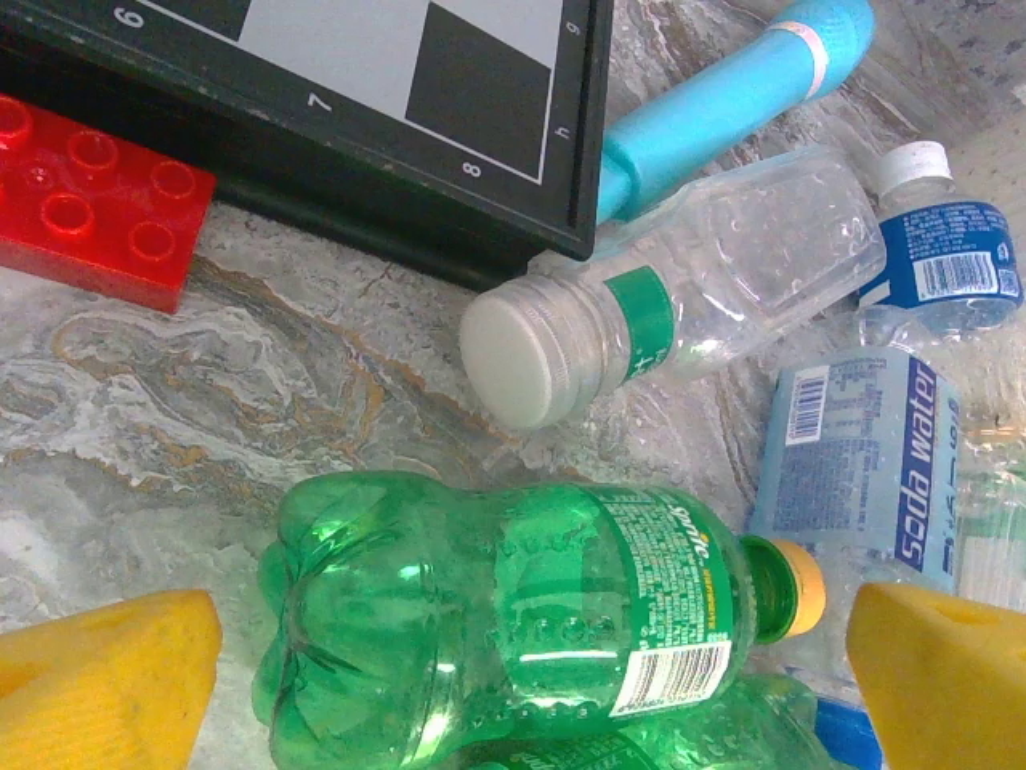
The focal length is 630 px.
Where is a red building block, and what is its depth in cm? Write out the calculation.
Pixel: (101, 215)
Edges: (63, 281), (109, 136)
Size in the image = sqrt((109 - 63)^2 + (281 - 136)^2) = 152 px
Real size: about 3.4 cm
Depth = focal length * real size / size in the image = 630 * 3.4 / 152 = 14.1 cm
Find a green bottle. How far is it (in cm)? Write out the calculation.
Pixel: (454, 618)
Edges: (538, 486), (538, 737)
Size in the image = 737 - 486 = 251 px
Real size: about 5.2 cm
Depth = focal length * real size / size in the image = 630 * 5.2 / 251 = 13.1 cm
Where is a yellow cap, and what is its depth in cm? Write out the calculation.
Pixel: (807, 573)
Edges: (795, 544), (808, 630)
Size in the image = sqrt((808 - 795)^2 + (630 - 544)^2) = 87 px
Real size: about 2.5 cm
Depth = focal length * real size / size in the image = 630 * 2.5 / 87 = 18.1 cm
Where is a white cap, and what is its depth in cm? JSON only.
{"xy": [920, 159], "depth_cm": 29.8}
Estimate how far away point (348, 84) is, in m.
0.150
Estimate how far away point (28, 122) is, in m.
0.129
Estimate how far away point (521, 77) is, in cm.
17.9
